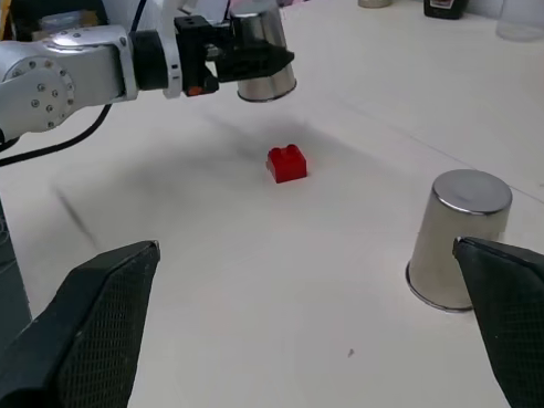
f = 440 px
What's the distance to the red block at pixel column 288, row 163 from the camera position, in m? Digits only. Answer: 0.408
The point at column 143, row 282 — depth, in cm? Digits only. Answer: 9.1
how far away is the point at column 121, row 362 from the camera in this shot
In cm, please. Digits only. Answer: 7.5
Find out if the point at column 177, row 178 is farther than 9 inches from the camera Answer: yep
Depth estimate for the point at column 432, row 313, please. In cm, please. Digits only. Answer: 29.1
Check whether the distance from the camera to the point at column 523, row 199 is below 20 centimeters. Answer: nope
